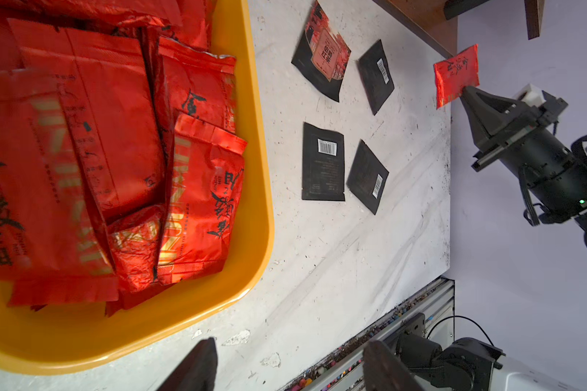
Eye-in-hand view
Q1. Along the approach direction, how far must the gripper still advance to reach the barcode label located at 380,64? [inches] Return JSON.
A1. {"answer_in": 15.7}

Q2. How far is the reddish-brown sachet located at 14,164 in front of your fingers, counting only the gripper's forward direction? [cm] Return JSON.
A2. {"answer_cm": 4.8}

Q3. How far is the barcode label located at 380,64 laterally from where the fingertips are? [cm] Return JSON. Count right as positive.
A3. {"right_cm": 14.3}

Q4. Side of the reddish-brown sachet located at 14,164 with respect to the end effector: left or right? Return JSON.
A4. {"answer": "left"}

